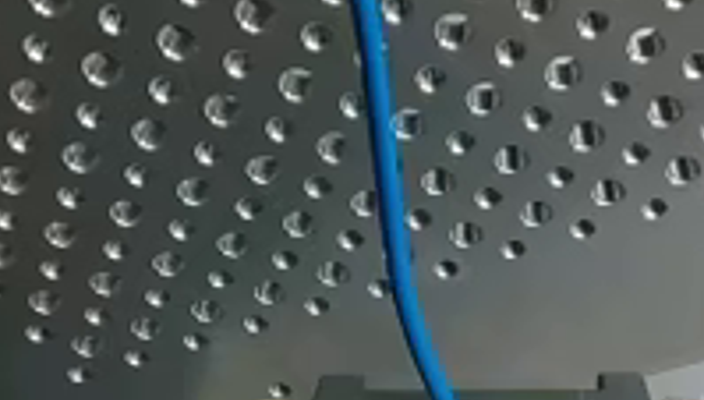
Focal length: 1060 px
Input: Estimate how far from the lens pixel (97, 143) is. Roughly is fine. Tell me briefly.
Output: Roughly 27 cm from the viewpoint.
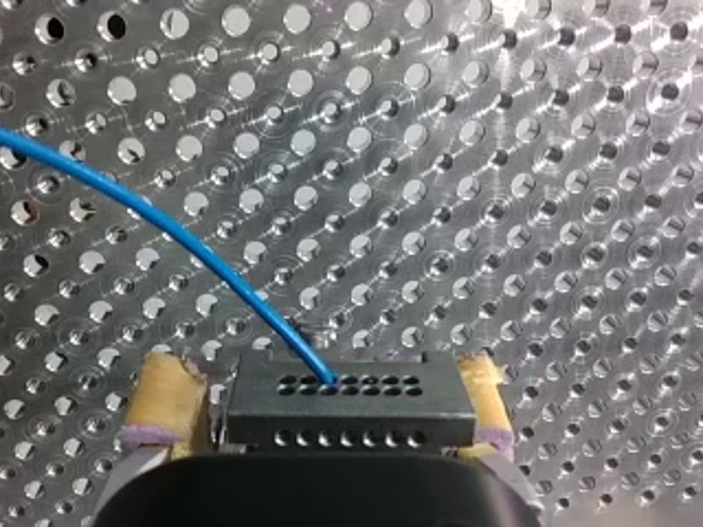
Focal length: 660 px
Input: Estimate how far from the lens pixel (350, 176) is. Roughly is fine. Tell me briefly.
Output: Roughly 24 cm from the viewpoint.
